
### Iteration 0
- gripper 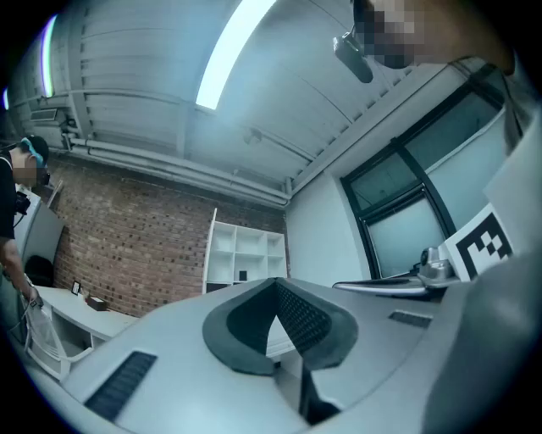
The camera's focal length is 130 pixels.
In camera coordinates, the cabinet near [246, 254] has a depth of 1.45 meters.
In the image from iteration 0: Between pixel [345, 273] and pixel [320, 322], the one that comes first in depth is pixel [320, 322].

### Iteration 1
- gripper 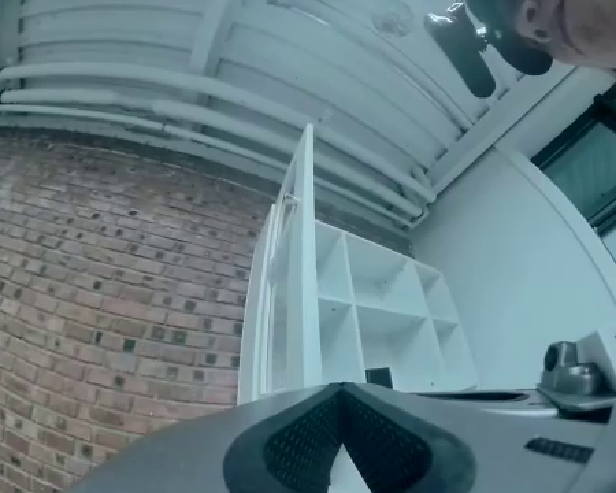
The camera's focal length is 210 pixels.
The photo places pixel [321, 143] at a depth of 1.20 meters.
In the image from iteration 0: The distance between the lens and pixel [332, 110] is 1.16 meters.

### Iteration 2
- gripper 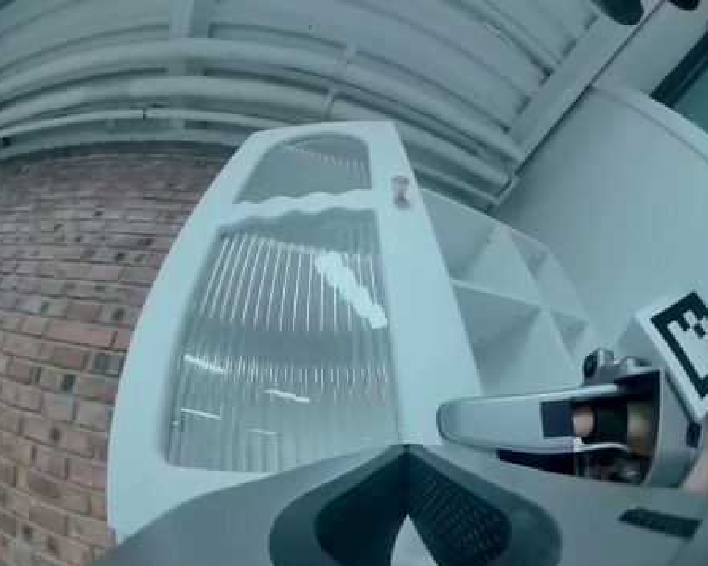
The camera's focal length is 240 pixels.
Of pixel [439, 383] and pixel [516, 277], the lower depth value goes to pixel [439, 383].
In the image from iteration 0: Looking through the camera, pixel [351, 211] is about 1.47 meters away.
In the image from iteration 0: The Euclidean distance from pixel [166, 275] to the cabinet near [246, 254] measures 0.94 meters.
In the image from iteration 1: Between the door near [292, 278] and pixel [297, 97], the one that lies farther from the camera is pixel [297, 97].
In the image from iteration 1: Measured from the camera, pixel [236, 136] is 1.13 meters away.
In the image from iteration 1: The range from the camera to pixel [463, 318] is 1.05 meters.
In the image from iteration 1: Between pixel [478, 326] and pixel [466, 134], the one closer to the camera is pixel [478, 326].
